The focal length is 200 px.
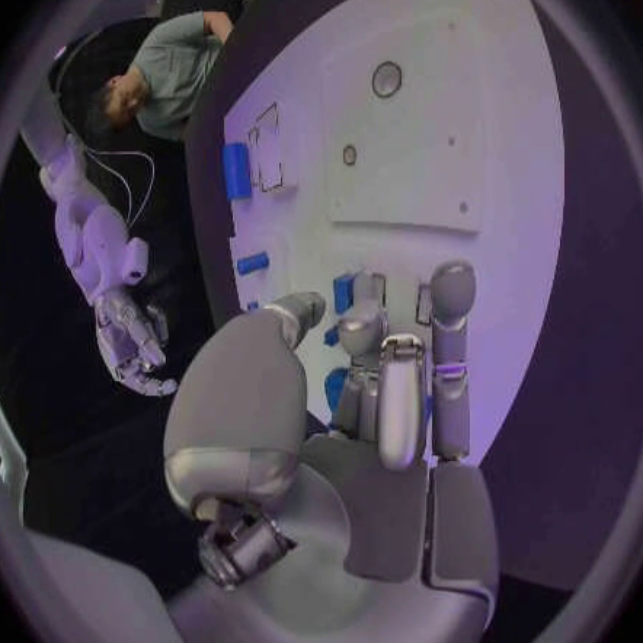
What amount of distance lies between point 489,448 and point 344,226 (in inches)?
7.17

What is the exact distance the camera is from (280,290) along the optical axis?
225mm

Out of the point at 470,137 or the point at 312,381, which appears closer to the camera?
the point at 470,137

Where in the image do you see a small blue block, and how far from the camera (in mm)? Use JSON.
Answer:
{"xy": [346, 288], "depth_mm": 135}

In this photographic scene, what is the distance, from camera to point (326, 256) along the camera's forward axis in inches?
6.53

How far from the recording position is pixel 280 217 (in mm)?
192

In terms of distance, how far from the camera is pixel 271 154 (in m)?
0.16

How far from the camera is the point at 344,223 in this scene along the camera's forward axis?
14.5cm

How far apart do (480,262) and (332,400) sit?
0.16 meters

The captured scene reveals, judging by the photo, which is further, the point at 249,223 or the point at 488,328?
the point at 249,223

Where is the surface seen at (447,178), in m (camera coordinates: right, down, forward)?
(0.069, -0.063, 0.086)

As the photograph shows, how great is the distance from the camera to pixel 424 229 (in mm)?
108

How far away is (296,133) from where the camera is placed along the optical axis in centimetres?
14.6

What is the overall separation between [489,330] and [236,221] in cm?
30.2

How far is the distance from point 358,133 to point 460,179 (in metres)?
0.07

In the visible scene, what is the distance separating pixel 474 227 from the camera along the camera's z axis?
0.277ft

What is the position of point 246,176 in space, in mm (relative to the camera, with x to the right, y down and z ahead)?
(-87, -134, 199)

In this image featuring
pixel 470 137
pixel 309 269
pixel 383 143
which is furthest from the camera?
pixel 309 269
